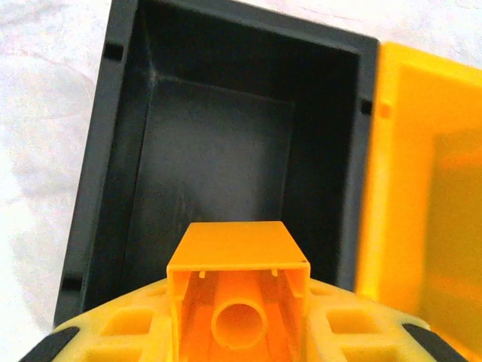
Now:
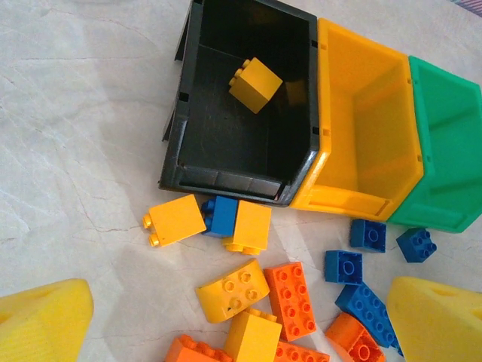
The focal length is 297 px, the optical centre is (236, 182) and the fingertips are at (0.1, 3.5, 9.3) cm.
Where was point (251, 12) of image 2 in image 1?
[255, 42]
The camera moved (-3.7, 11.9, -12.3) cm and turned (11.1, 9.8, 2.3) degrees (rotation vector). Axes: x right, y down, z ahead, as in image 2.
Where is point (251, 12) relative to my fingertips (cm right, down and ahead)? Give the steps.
Same point in image 1: (255, 42)
Lens distortion: small
Without the rotation = (255, 42) rotated by (-11.1, -9.8, -2.3) degrees = (200, 107)
Parallax in y = 107 - 12 = 95 px
Pixels from centre = 107 - 182 = -75 px
Depth = (focal length * move down - pixels from centre * move ahead) / parallax = (297 * 11.9 - (-75) * (-12.3)) / 95 = (3534.3 - 922.5) / 95 = 2611.8 / 95 = 27.5 cm
Right of the camera: about 1.4 cm
Down from the camera: about -15.9 cm
From the fingertips = (right, down, depth) - fingertips = (1.4, -15.9, 27.5) - (0.1, 3.5, 9.3) = (1.3, -19.4, 18.2) cm
Is that point where the fingertips would close? no
